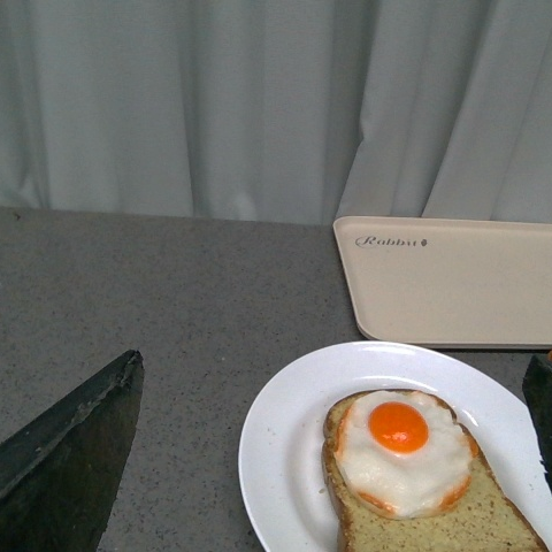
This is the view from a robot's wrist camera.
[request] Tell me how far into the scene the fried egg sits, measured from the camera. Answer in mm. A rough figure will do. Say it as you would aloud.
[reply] two hundred ninety-three millimetres
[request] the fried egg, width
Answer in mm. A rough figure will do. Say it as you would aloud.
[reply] eighty-nine millimetres
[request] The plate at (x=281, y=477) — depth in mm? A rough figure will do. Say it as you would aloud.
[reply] three hundred millimetres
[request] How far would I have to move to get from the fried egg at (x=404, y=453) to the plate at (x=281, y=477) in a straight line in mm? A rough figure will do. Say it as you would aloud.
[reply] eighty-one millimetres
